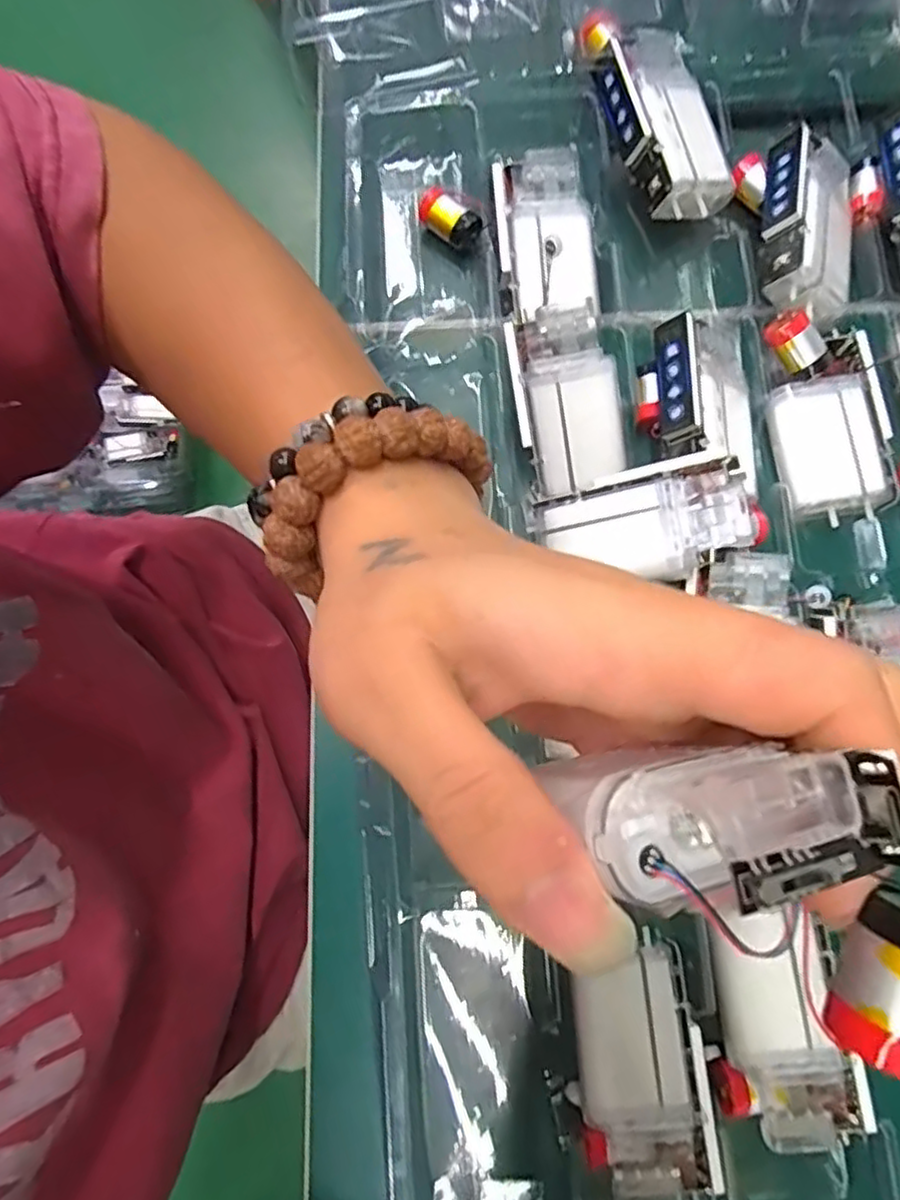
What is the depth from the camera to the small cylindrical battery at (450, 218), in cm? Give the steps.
Edge pixels: (418, 197), (477, 238)
Physical size parallel to the image plane ~ 3.3 cm
Size in pixels = sqrt((477 - 418)**2 + (238 - 197)**2) = 72 px
Focal length ~ 680 px
Distance = focal length * physical size / size in pixels = 680 * 3.3 / 72 = 31.2 cm
